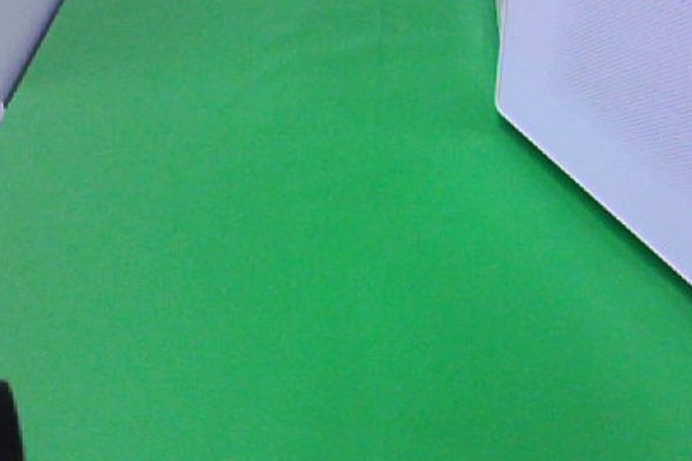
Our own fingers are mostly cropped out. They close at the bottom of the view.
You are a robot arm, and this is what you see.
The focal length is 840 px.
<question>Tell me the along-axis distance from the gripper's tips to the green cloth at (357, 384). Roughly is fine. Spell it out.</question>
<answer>two hundred sixty-two millimetres</answer>
